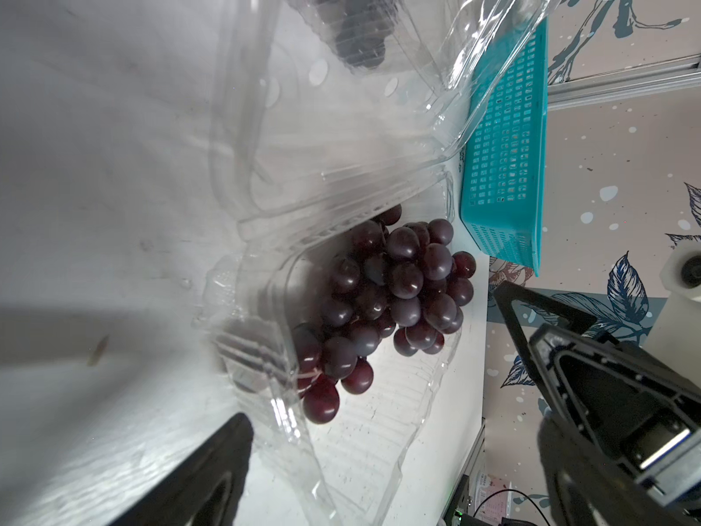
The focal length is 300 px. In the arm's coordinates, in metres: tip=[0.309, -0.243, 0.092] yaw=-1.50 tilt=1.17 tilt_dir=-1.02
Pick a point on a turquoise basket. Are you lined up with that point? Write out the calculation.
Turquoise basket: pixel (507, 145)
Where the gripper would land if lowered straight down: (238, 380)
Error right in the image ~ 0.357 m
Error up in the image ~ 0.185 m
Image right, in the arm's axes = (cos(yaw), sin(yaw)) = (cos(-1.50), sin(-1.50)) = (0.071, -0.997)
Image up, in the arm's axes = (-sin(yaw), cos(yaw)) = (0.997, 0.071)
Move = error right * image right + error up * image up = 0.357 * (0.071, -0.997) + 0.185 * (0.997, 0.071) = (0.210, -0.343) m
Target = tip + move = (0.309, -0.243) + (0.210, -0.343) = (0.519, -0.586) m
Distance to move = sqrt(0.210**2 + (-0.343)**2) = 0.402 m
Lined up (within 0.02 m)? 0.402 >= 0.02, so no
